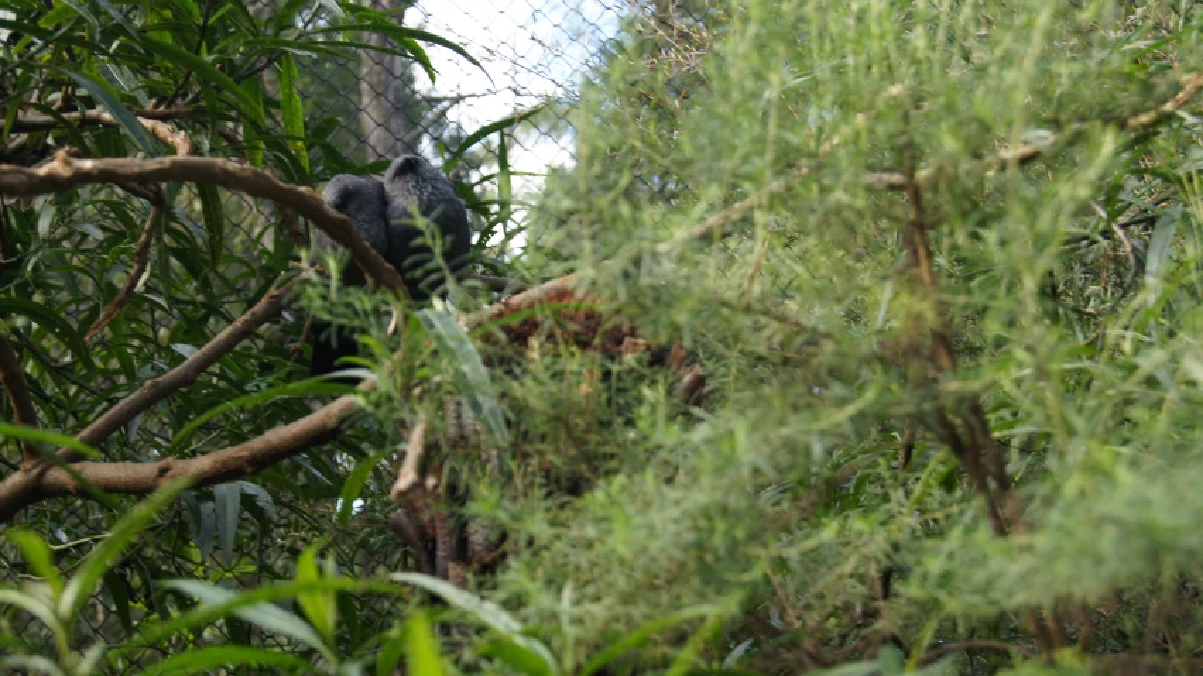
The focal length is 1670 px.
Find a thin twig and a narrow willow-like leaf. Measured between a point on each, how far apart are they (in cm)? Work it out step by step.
Thin twig: pixel (185, 369), depth: about 234.9 cm
Narrow willow-like leaf: pixel (253, 611), depth: about 171.4 cm
Offset across the image: about 32.9 cm
Depth offset = 234.9 - 171.4 = 63.5 cm
Straight-line distance = sqrt(offset across the image^2 + depth offset^2) = sqrt(32.9^2 + 63.5^2) = 71.5 cm
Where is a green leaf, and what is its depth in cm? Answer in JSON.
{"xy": [259, 400], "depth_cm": 193.9}
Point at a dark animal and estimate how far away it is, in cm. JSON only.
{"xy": [394, 237], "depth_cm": 322.6}
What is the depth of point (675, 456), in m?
1.665
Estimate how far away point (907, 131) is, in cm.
165.7
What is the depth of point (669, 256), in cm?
163.2
